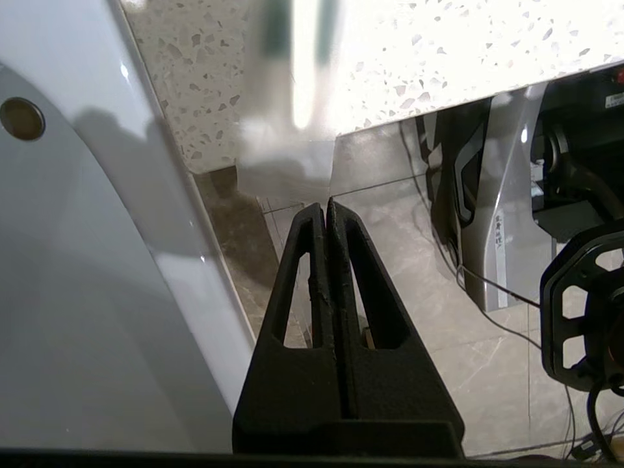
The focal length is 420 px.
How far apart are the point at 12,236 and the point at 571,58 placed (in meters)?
0.998

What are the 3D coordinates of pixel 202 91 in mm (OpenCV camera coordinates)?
(-45, -58, 171)

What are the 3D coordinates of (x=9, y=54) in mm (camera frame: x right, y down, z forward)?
(-270, -161, 363)

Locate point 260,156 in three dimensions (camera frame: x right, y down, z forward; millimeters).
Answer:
(-22, -33, 180)

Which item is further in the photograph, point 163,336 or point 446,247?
point 446,247

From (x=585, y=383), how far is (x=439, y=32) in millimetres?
317

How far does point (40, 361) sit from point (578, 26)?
1.202 meters

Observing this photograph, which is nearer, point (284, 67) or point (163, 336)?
point (284, 67)

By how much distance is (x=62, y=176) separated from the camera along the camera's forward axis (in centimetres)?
80.0

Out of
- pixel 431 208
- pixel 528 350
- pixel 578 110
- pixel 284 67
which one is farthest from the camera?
pixel 528 350

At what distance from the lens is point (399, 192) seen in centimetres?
113.0

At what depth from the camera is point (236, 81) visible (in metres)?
0.170

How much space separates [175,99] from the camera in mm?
172

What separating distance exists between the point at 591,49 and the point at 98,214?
33.98 inches

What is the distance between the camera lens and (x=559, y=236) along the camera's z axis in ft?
3.226

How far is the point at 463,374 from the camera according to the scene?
1.394 meters

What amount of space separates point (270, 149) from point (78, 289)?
2.993 ft

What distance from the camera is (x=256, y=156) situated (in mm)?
180

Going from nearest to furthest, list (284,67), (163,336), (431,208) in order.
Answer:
(284,67) < (163,336) < (431,208)

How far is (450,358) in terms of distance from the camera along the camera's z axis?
136.1 cm

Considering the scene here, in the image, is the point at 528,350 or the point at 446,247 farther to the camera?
the point at 528,350

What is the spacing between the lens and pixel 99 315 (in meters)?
0.958

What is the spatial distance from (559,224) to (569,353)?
28.27 inches
